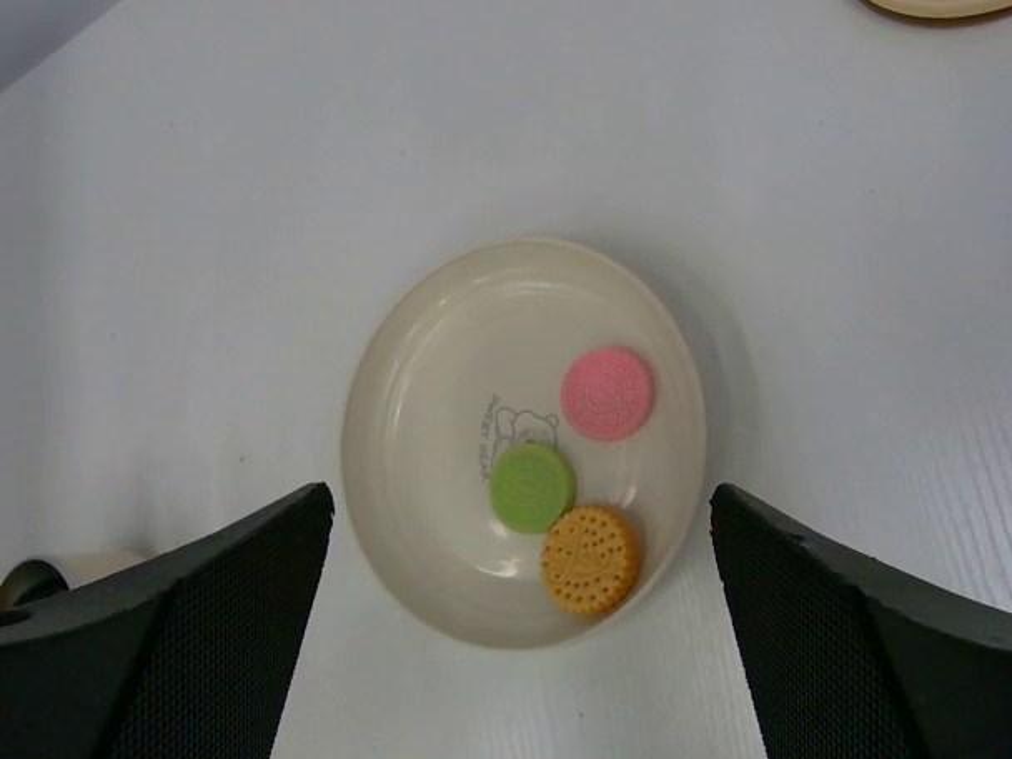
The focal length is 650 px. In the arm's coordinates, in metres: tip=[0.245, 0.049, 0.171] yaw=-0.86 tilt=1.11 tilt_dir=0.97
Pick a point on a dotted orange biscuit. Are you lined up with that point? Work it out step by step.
Dotted orange biscuit: at (590, 561)
Spot straight below the gripper: (678, 506)
Offset right in the picture: about -0.038 m
Offset up in the picture: about -0.024 m
Picture right, in the arm's axes = (cos(yaw), sin(yaw)) = (cos(-0.86), sin(-0.86)) = (0.652, -0.758)
Picture up, in the arm's axes = (-sin(yaw), cos(yaw)) = (0.758, 0.652)
Move = offset right * picture right + offset up * picture up = -0.038 * (0.652, -0.758) + (-0.024) * (0.758, 0.652) = (-0.043, 0.013) m
Target = tip + move = (0.245, 0.049) + (-0.043, 0.013) = (0.202, 0.062) m
Distance to move = sqrt((-0.043)^2 + 0.013^2) = 0.045 m
Lined up (within 0.02 m)? 0.045 >= 0.02, so no
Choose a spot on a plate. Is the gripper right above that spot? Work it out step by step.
Plate: at (460, 373)
Spot straight below the gripper: (678, 506)
Offset right in the picture: about -0.116 m
Offset up in the picture: about 0.069 m
Picture right, in the arm's axes = (cos(yaw), sin(yaw)) = (cos(-0.86), sin(-0.86)) = (0.652, -0.758)
Picture up, in the arm's axes = (-sin(yaw), cos(yaw)) = (0.758, 0.652)
Move = offset right * picture right + offset up * picture up = -0.116 * (0.652, -0.758) + 0.069 * (0.758, 0.652) = (-0.023, 0.133) m
Target = tip + move = (0.245, 0.049) + (-0.023, 0.133) = (0.222, 0.182) m
Distance to move = sqrt((-0.023)^2 + 0.133^2) = 0.135 m
Lined up (within 0.02 m)? 0.135 >= 0.02, so no
